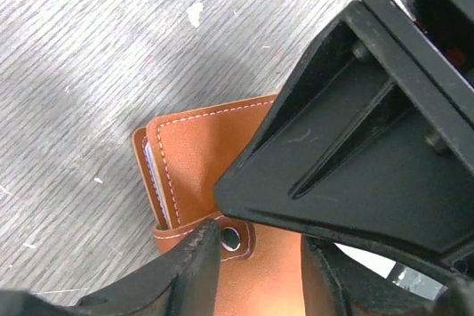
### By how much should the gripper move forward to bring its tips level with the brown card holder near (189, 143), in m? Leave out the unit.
0.020

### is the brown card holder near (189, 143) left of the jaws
yes

